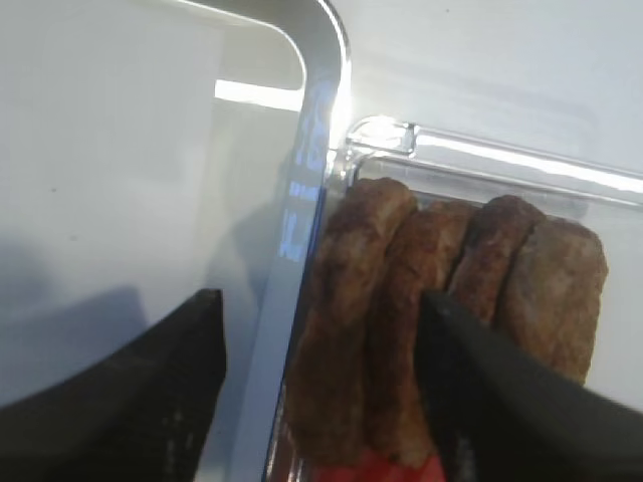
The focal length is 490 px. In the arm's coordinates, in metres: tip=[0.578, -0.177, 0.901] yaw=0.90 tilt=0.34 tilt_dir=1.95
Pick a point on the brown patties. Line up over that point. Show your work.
Brown patties: pixel (402, 302)
Going straight down, the gripper lands at: (322, 326)
Error right in the image ≈ 0.025 m
Error up in the image ≈ 0.003 m
Image right, in the arm's axes = (cos(yaw), sin(yaw)) = (cos(0.90), sin(0.90)) = (0.622, 0.783)
Image up, in the arm's axes = (-sin(yaw), cos(yaw)) = (-0.783, 0.622)
Move = error right · image right + error up · image up = 0.025 · (0.622, 0.783) + 0.003 · (-0.783, 0.622) = (0.013, 0.021) m
Target = tip + move = (0.578, -0.177) + (0.013, 0.021) = (0.591, -0.156) m
Length of the move = √(0.013² + 0.021²) = 0.025 m
Lined up to begin with (within 0.02 m)? 0.025 ≥ 0.02, so no
